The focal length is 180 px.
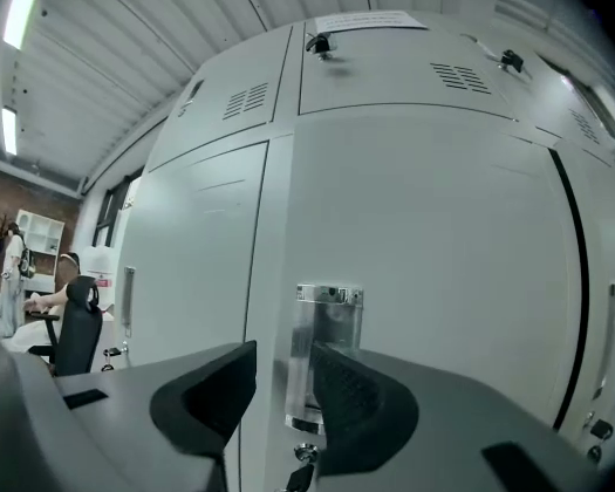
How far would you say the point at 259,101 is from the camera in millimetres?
200

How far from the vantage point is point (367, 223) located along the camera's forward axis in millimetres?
127

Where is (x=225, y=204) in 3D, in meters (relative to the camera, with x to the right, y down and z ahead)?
(-0.082, -0.044, 0.167)

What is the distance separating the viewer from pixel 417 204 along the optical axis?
12.1 cm

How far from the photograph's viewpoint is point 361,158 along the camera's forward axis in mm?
141

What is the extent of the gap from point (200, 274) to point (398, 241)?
175 mm

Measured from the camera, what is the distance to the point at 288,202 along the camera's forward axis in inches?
5.79

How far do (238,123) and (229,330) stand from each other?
0.246 m

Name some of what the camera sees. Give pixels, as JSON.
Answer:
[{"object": "key", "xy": [295, 484]}]

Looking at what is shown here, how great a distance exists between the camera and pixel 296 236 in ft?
0.451

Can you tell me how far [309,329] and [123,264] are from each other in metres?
0.321

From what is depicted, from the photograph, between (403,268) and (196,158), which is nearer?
(403,268)

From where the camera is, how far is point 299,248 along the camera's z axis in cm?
13.4

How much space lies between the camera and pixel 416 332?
100mm

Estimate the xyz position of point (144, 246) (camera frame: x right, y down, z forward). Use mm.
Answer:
(-232, -3, 193)

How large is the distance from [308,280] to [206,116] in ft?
1.010

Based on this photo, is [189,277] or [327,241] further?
[189,277]

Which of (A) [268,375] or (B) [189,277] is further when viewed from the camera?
(B) [189,277]
